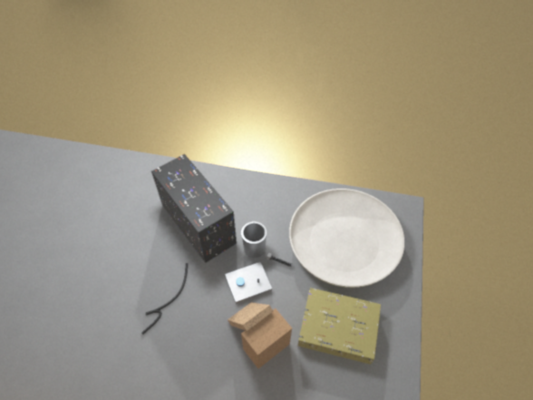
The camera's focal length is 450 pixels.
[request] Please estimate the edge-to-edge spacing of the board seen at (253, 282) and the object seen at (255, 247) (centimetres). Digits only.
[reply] 2.0
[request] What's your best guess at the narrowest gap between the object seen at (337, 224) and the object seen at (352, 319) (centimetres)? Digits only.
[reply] 2.4
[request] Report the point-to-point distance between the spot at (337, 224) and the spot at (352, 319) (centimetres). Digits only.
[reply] 27.0
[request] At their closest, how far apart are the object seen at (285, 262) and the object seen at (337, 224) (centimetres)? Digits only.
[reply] 1.9
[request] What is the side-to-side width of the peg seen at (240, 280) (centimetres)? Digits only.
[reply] 2.1
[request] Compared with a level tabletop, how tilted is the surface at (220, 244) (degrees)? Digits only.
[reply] 90
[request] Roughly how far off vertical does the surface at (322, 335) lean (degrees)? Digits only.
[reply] 90
